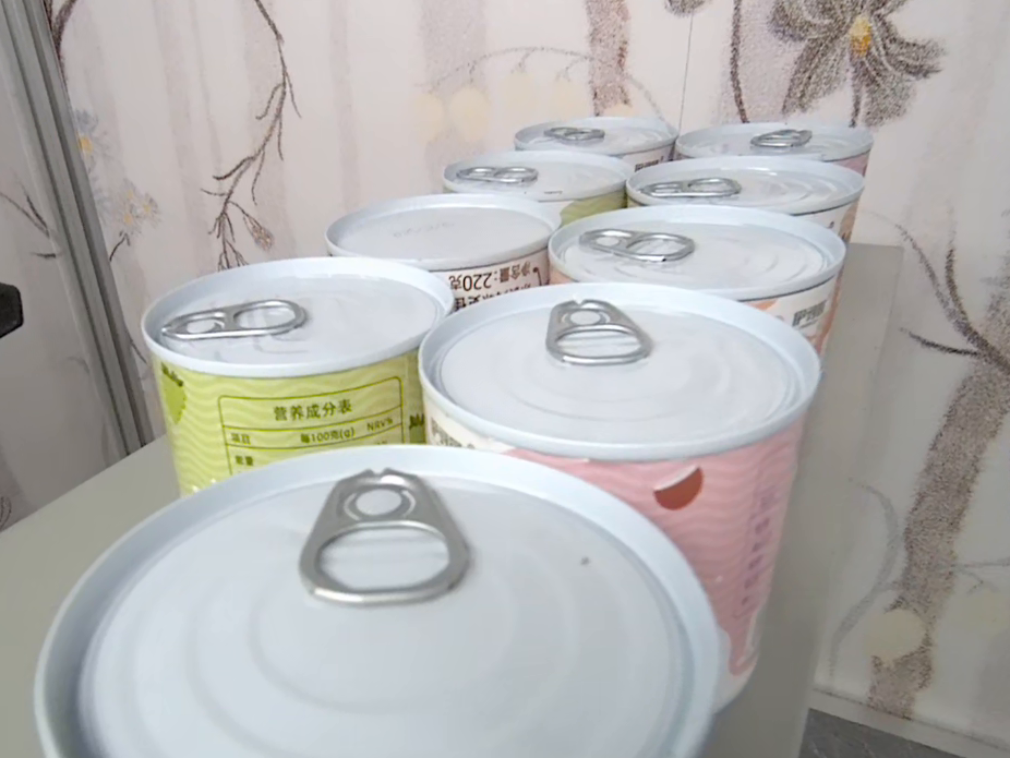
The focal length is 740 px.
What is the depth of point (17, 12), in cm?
69.0
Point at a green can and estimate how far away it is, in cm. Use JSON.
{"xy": [245, 412], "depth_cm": 15.6}
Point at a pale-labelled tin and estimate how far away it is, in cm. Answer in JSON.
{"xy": [493, 240], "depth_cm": 22.5}
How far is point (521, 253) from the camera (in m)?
0.211
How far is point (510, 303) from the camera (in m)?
0.172
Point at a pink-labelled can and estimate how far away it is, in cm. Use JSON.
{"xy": [761, 259], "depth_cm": 19.4}
